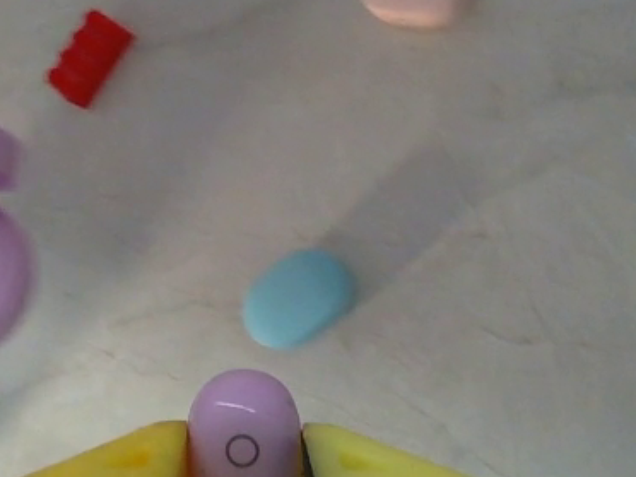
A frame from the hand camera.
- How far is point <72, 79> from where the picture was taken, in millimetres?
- about 445mm
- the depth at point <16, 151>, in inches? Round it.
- about 5in
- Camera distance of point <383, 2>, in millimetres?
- about 360mm
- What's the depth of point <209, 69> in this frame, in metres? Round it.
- about 0.43m
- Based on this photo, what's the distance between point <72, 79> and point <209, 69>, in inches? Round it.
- about 4in
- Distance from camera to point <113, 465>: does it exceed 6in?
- no
